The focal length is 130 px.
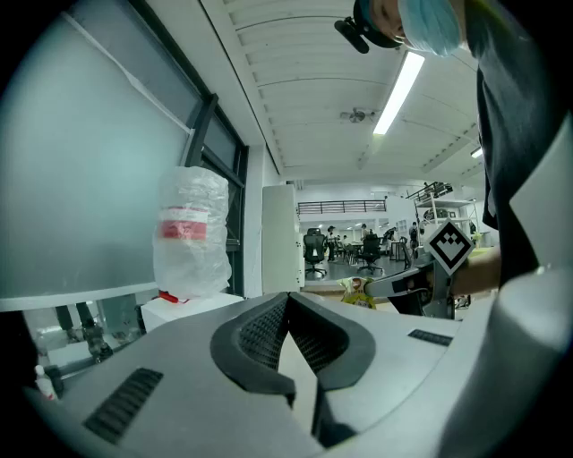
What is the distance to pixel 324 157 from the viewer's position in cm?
298.2

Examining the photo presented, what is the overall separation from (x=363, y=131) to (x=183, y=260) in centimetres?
307.3

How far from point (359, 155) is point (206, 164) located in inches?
126.42

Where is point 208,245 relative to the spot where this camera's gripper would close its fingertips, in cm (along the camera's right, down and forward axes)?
(-27.1, 0.5, 30.2)

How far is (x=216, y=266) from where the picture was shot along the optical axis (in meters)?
0.426

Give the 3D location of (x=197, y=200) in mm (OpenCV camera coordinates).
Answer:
(-303, -93, 405)

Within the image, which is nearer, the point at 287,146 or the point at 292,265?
the point at 292,265

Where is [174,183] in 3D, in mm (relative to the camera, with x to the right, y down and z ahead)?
(-377, -149, 363)

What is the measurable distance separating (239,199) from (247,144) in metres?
1.025

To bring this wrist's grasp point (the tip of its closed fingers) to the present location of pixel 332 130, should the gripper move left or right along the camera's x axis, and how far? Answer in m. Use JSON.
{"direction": "right", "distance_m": 0.820}

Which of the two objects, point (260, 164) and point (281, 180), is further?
point (281, 180)

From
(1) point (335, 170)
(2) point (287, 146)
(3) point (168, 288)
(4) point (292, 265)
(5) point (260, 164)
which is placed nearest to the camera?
(3) point (168, 288)

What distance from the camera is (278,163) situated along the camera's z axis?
2.975 m

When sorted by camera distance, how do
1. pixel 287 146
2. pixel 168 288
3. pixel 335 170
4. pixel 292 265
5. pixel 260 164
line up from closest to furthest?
pixel 168 288 → pixel 292 265 → pixel 260 164 → pixel 287 146 → pixel 335 170

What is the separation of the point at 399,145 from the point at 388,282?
11.736 ft

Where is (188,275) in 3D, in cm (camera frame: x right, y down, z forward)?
(-30.7, 15.0, 35.4)

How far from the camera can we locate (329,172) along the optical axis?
10.945 ft

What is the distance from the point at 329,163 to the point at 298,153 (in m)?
0.928

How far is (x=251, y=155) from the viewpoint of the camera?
201.9 centimetres

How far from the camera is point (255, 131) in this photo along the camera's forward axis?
1745 millimetres

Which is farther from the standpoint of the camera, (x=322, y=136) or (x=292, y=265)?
(x=322, y=136)

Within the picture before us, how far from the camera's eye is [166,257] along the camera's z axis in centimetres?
33.1

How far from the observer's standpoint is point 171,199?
0.354 m

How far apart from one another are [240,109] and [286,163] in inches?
78.19

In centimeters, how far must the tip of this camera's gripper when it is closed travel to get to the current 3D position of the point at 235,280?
190.4

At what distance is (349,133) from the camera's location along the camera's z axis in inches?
83.39

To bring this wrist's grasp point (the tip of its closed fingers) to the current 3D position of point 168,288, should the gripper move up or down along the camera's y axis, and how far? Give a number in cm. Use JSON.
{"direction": "down", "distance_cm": 14.8}
